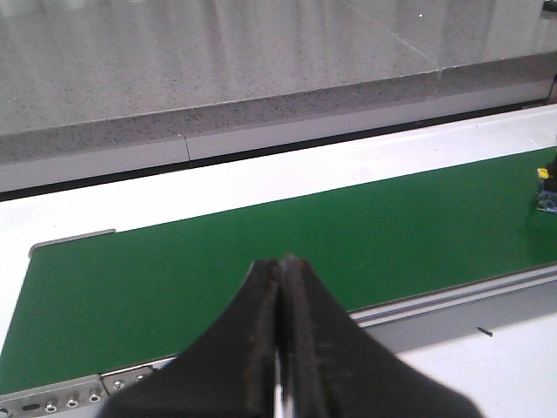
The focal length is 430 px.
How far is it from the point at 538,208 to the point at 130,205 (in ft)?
1.523

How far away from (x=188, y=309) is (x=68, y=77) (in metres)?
0.492

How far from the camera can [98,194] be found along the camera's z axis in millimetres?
581

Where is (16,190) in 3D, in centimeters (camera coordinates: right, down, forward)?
(-35.8, 0.1, 58.7)

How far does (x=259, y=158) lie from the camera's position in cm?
63.3

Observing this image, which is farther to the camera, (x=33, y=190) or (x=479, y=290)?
(x=33, y=190)

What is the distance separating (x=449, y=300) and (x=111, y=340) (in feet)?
0.859

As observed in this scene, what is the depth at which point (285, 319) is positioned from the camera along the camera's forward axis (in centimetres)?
9.4

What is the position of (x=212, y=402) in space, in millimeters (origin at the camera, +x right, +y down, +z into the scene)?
(-8, 25, 50)

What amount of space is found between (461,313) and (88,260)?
0.344 m

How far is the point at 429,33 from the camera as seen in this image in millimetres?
748

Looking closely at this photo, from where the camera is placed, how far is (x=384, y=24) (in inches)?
31.60

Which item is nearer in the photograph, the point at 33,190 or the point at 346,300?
the point at 346,300

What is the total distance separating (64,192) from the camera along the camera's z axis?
1.929 feet

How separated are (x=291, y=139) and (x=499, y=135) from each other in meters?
0.313

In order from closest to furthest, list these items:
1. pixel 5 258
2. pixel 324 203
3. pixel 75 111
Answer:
pixel 324 203, pixel 5 258, pixel 75 111

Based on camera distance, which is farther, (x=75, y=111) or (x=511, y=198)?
(x=75, y=111)

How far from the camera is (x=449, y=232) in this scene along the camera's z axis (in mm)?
385

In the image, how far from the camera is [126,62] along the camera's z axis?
70.9cm

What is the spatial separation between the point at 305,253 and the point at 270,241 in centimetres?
3.7

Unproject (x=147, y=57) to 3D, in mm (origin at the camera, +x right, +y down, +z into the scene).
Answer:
(-221, -221, 720)

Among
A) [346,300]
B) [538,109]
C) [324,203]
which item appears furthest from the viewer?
[538,109]

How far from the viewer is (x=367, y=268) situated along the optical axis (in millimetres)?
358
